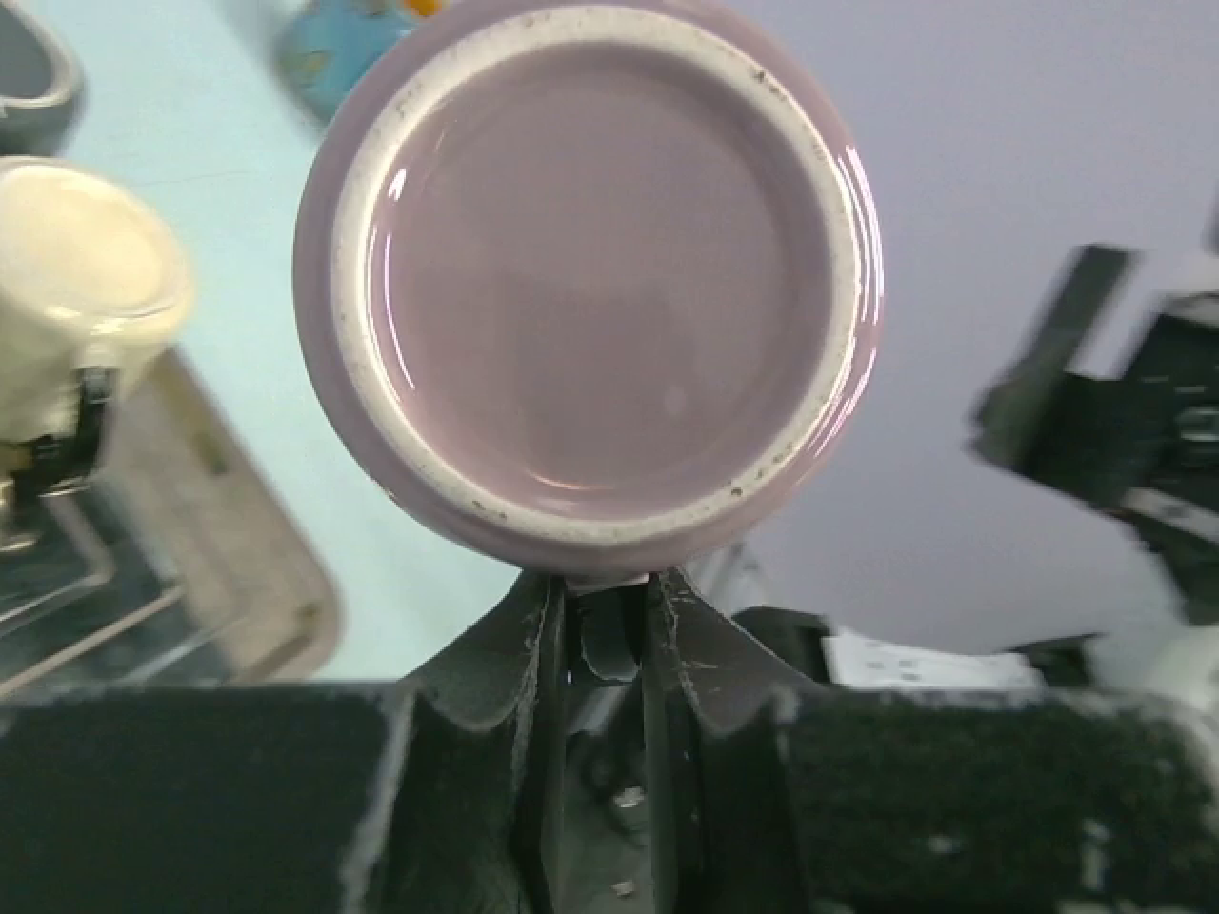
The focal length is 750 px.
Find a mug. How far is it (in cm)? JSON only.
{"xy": [591, 275], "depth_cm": 10.6}
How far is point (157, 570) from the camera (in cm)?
33.4
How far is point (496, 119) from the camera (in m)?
0.10
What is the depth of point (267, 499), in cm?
38.9
